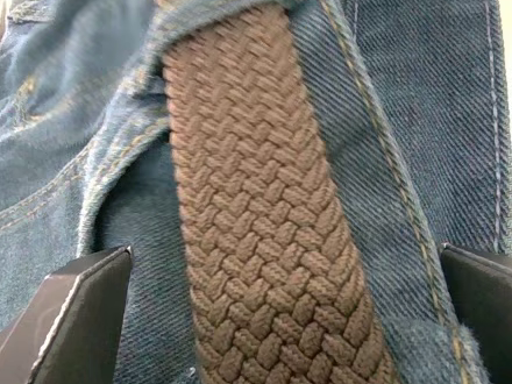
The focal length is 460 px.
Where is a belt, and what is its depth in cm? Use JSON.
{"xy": [275, 305], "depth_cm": 8.0}
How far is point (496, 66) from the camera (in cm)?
10.9
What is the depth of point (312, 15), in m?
0.12
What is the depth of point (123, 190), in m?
0.14
